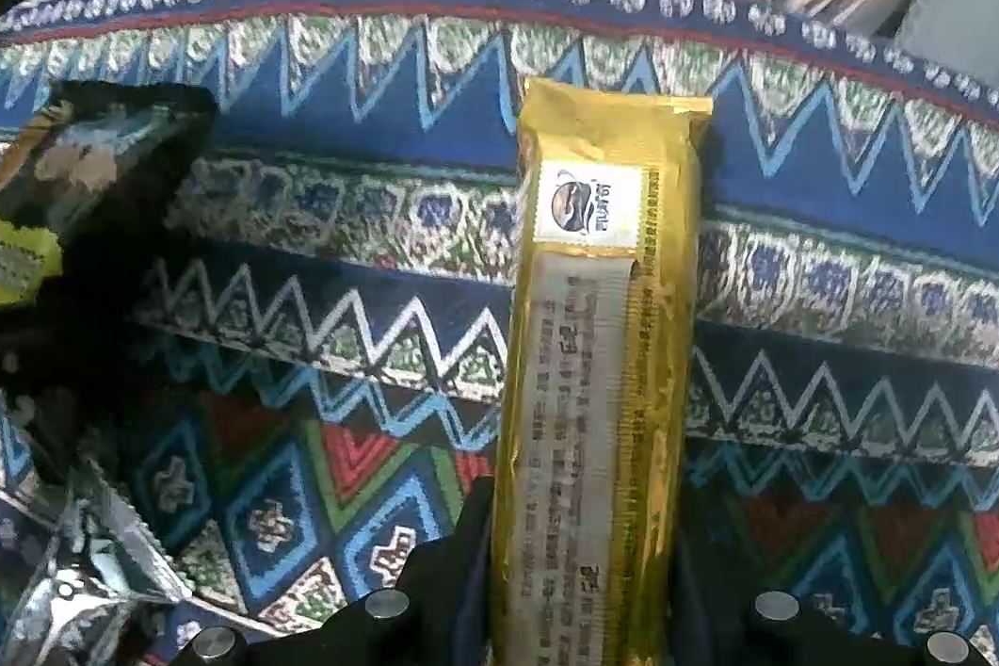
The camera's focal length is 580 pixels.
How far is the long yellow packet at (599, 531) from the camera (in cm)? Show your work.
Physical size ~ 3.0 cm
Opposite edges: (492, 523), (671, 537)
Apparent size = sqrt((671 - 492)**2 + (537 - 523)**2) = 180 px
Distance = focal length * physical size / apparent size = 580 * 3.0 / 180 = 9.7 cm
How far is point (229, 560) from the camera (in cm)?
12.7
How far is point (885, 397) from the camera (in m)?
0.141
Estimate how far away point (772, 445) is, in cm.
14.0
